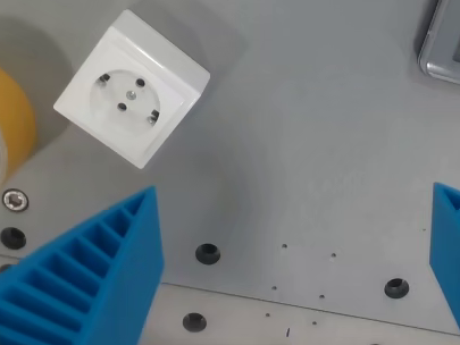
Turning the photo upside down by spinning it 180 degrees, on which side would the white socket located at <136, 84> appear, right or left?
right
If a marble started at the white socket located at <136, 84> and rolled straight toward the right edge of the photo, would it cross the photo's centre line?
yes
